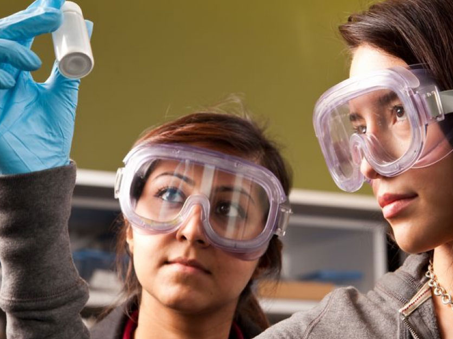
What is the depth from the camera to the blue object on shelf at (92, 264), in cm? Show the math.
Edge pixels: (73, 260), (114, 260)
True size across the line of sight ≈ 13.8 cm
Size in the image = 114 - 73 = 41 px
Focal length ≈ 890 px
Depth = focal length · true size / size in the image = 890 · 13.8 / 41 = 299.6 cm
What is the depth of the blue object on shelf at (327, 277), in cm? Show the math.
Edge pixels: (299, 276), (362, 278)
True size across the line of sight ≈ 24.7 cm
Size in the image = √((362 - 299)² + (278 - 276)²) = 63 px
Depth = focal length · true size / size in the image = 890 · 24.7 / 63 = 348.9 cm
